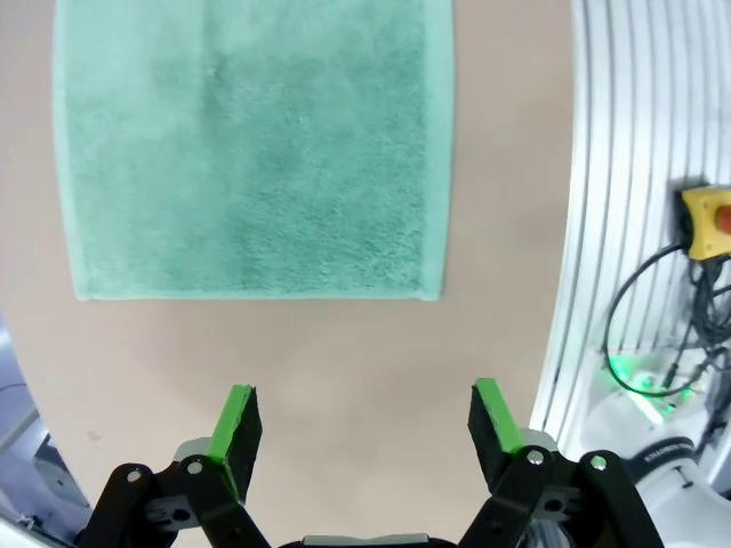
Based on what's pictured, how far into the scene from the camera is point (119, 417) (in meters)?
0.394

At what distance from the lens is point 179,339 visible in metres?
0.346

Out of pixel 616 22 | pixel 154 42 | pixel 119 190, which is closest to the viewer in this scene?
pixel 154 42

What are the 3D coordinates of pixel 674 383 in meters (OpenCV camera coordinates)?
(0.412, 0.135, 0.428)

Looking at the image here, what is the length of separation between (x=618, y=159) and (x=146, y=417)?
0.589 metres

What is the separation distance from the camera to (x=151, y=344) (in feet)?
1.153

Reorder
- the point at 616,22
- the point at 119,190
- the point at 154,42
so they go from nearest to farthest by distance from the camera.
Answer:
the point at 154,42 < the point at 119,190 < the point at 616,22

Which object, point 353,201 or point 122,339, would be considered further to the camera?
point 122,339

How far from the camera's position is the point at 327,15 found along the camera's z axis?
9.67 inches

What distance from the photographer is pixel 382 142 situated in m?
0.276

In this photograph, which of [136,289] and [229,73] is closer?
[229,73]

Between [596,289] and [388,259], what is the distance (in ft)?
0.977

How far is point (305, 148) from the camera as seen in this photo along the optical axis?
28.2cm

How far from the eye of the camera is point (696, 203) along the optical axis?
13.80 inches

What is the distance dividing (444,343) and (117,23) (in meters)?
0.382

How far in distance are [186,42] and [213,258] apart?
0.172 meters

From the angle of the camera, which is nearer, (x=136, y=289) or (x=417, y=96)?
(x=417, y=96)

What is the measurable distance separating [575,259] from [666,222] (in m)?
0.137

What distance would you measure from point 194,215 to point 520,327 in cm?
27.4

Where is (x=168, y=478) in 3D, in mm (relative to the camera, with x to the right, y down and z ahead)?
(-52, 52, 93)

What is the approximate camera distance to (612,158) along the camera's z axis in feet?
1.272

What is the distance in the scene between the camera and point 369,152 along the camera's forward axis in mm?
279

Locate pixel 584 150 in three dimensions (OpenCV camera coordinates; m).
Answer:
(0.238, -0.141, 0.388)
